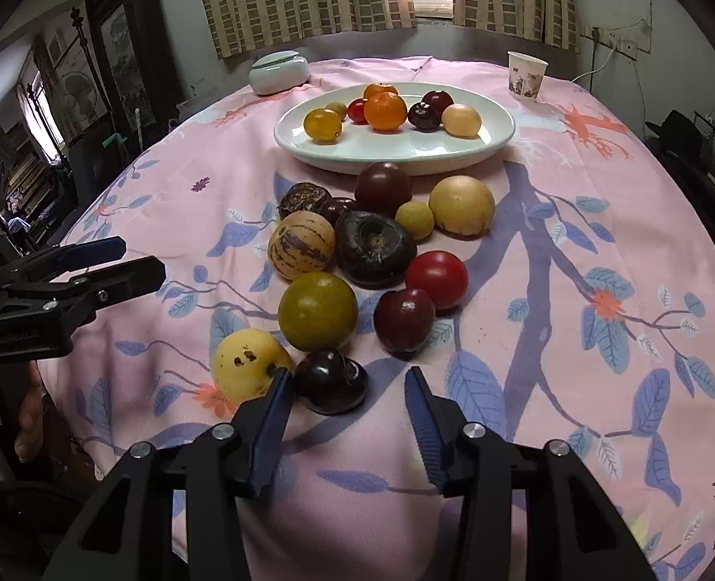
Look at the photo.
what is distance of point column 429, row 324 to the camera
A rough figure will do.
~5in
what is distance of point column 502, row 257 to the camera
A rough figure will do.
~7in
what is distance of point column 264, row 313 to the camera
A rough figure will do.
~7in
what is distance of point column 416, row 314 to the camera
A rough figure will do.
~5in
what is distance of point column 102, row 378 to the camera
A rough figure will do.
~5in
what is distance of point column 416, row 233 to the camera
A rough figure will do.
~7in
